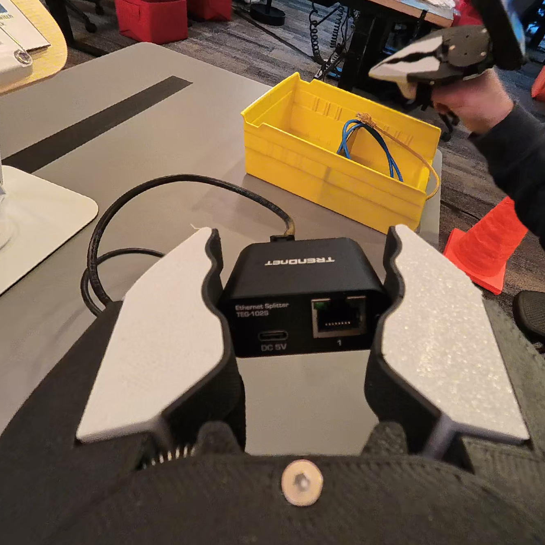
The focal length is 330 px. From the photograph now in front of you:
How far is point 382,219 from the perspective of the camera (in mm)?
476

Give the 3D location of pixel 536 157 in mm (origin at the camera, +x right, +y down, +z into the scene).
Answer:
(350, -153, 390)

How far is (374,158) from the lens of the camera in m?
0.60

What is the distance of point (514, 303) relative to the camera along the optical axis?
0.38 m

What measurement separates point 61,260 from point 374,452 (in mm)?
422

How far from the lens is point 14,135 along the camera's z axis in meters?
0.51

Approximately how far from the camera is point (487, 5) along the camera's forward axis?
1.041ft

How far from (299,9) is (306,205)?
4549 mm

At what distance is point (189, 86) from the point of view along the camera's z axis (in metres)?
0.69

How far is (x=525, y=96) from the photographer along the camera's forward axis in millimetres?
3358

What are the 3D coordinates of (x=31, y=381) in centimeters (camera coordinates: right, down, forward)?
(-20.6, 9.2, 31.6)

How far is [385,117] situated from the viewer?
554 mm

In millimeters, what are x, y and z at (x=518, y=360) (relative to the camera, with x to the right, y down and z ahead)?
(54, 19, 68)

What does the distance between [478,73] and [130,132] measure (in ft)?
1.73

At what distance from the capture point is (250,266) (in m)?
0.12
